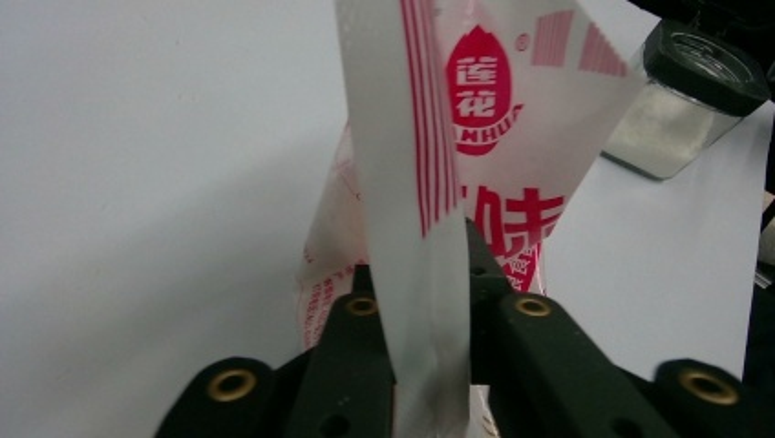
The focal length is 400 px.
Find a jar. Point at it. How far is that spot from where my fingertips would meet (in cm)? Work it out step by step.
Where the fingertips would meet: pixel (423, 241), depth ≈ 11.2 cm
Jar: pixel (706, 88), depth ≈ 24.4 cm
Forward = object depth - fingertip depth = 24.4 - 11.2 = 13.2 cm
Right of the fingertips ≈ 18.9 cm
Down from the fingertips ≈ -8.7 cm
Distance = sqrt(forward^2 + right^2 + down^2) = sqrt(13.2^2 + 18.9^2 + (-8.7)^2) = 24.6 cm
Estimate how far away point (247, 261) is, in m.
0.188
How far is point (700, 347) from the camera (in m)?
0.222
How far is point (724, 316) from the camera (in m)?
0.240
